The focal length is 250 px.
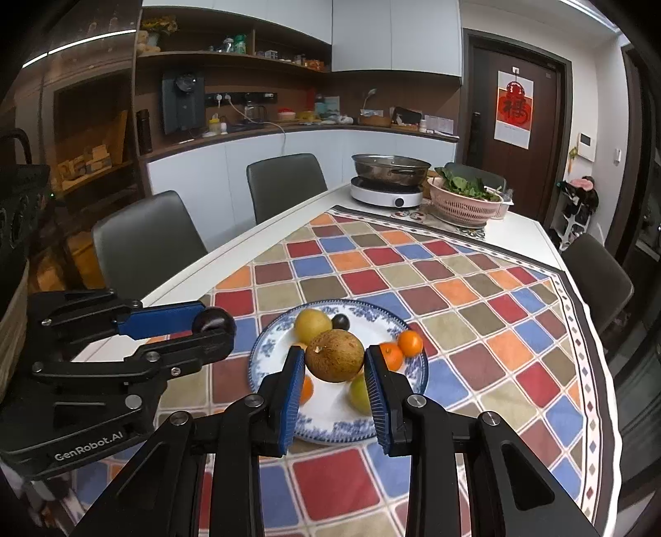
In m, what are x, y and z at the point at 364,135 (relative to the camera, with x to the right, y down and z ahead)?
(0.235, -1.161, 1.728)

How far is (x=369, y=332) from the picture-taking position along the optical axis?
345 millimetres

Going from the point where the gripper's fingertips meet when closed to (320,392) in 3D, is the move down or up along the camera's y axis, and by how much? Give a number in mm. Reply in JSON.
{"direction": "down", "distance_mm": 85}

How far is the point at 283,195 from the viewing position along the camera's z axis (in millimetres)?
898

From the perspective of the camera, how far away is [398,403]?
3.08 inches

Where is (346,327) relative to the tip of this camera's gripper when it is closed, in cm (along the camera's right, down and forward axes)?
(1.5, 2.0, 20.4)

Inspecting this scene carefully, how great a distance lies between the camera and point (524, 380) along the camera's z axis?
0.264 meters

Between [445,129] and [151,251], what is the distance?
81.49 inches

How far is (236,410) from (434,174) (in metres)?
0.888

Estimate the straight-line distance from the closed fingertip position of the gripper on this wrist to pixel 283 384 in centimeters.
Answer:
4.6

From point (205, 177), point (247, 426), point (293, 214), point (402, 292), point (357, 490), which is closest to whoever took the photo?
point (247, 426)

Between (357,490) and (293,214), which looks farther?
(293,214)

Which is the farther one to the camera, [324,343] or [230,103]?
[230,103]

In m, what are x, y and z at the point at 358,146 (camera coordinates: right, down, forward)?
(0.187, -1.089, 1.800)

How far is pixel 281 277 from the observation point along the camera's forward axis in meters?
0.456

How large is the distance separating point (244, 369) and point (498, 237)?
0.740 meters

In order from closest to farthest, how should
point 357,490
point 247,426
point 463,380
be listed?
1. point 247,426
2. point 357,490
3. point 463,380

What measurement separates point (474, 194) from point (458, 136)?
1348mm

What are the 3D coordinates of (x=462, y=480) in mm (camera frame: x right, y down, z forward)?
(127, 196, 174)

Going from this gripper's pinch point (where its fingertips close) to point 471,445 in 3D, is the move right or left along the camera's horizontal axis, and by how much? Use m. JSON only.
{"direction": "right", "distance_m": 0.044}

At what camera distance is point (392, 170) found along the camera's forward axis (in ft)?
2.139

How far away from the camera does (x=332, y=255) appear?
1.721 feet

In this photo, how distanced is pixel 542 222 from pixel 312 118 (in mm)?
2146

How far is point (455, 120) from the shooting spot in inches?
60.53

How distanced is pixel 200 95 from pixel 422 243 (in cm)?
140.0

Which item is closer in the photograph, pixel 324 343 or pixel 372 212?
pixel 324 343

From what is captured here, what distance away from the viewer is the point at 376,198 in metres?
0.729
